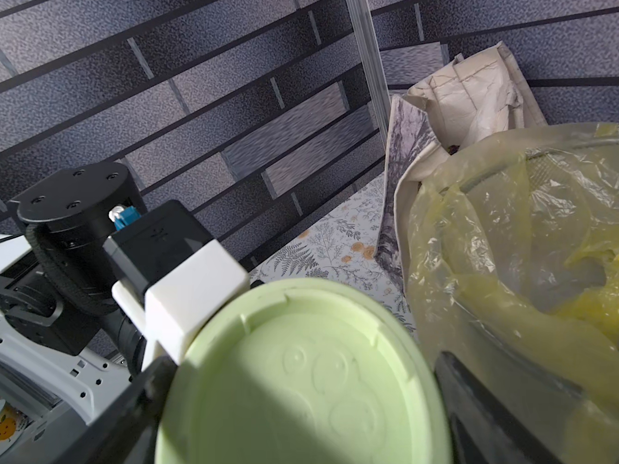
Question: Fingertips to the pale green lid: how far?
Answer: 1.5 cm in a straight line.

